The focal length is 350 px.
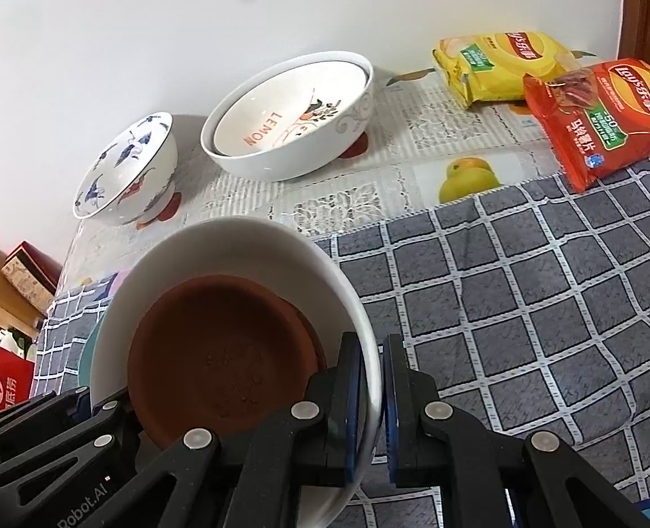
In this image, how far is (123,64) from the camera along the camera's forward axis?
0.363m

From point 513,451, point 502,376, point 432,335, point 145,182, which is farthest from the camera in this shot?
point 145,182

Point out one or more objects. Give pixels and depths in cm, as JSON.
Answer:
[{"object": "brown dish", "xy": [224, 356], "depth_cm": 13.1}]

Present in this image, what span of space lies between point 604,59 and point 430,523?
0.657 metres

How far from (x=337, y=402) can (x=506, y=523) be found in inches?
1.99

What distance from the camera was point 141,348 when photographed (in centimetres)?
11.6

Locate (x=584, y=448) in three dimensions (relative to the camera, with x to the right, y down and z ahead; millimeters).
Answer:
(151, 115, 142)

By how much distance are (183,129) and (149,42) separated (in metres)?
0.147

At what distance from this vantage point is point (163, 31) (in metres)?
0.338

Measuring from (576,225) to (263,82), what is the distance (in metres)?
0.387

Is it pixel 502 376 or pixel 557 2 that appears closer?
pixel 502 376

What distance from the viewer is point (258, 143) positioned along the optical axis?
38.9 centimetres

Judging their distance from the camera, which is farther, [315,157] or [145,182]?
[145,182]

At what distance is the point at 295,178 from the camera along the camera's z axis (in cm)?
35.3

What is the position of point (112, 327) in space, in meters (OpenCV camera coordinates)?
(-0.094, 0.028, 0.130)

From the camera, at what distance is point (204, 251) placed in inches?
5.39

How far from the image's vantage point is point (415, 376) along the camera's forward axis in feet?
0.301

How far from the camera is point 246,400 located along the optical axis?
12.4 cm
